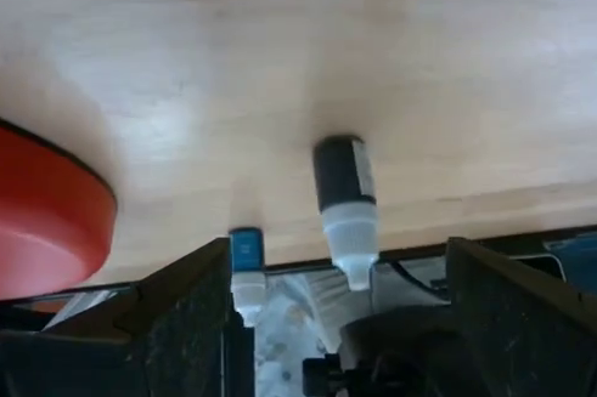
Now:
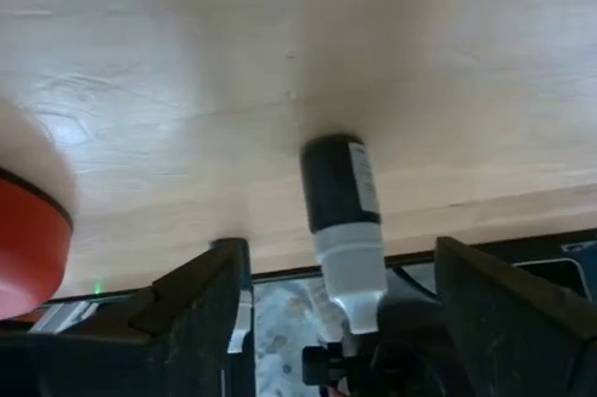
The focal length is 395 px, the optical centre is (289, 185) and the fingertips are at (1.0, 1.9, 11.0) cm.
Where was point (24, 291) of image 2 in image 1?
[80, 259]
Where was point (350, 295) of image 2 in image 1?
[349, 256]
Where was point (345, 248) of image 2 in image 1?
[347, 222]
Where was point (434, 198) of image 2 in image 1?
[426, 191]
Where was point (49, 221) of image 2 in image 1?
[103, 203]
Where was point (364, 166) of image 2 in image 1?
[364, 160]
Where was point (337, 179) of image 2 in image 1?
[341, 168]
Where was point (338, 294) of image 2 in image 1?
[340, 257]
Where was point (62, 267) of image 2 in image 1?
[108, 246]
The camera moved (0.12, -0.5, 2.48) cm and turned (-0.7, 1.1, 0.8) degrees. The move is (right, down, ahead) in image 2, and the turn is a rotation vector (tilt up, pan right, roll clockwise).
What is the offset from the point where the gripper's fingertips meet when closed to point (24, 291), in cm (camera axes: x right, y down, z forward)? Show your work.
In image 1: (80, 259)
Lens distortion: small
With the camera's turn undone = (80, 259) rotated by (0.7, -1.1, -0.8) degrees = (72, 258)
Shift in x = 72 - 24 = 48 px
Pixels from centre = 72 - 289 = -217 px
Depth = (focal length * move right - pixels from centre * move ahead) / shift = (395 * 0.12 - (-217) * 2.48) / 48 = (47.4 - (-538.16)) / 48 = 585.56 / 48 = 12.2 cm
Right of the camera = (x - centre x) * depth / focal length = (24 - 289) * 12.2 / 395 = -8.2 cm
Down from the camera = (y - centre y) * depth / focal length = (291 - 185) * 12.2 / 395 = 3.3 cm
Offset = (right, down, depth) - fingertips = (-8.2, 3.3, 12.2) - (1.0, 1.9, 11.0) = (-9.2, 1.4, 1.2) cm
Would the fingertips close on that exact spot? no
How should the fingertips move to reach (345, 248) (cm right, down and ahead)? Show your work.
In image 1: (347, 222)
Lens distortion: small
With the camera's turn undone = (347, 222) rotated by (0.7, -1.1, -0.8) degrees = (340, 216)
Shift in y = 216 - 248 = -32 px
Pixels from centre = 216 - 185 = 31 px
Depth = (focal length * move down - pixels from centre * move ahead) / shift = (395 * (-0.5) - 31 * 2.48) / (-32) = (-197.5 - 76.88) / (-32) = -274.38 / (-32) = 8.6 cm
Right of the camera = (x - centre x) * depth / focal length = (345 - 289) * 8.6 / 395 = 1.2 cm
Down from the camera = (y - centre y) * depth / focal length = (248 - 185) * 8.6 / 395 = 1.4 cm
Offset = (right, down, depth) - fingertips = (1.2, 1.4, 8.6) - (1.0, 1.9, 11.0) = (0.2, -0.5, -2.4) cm
Would the fingertips close on that exact spot? maybe
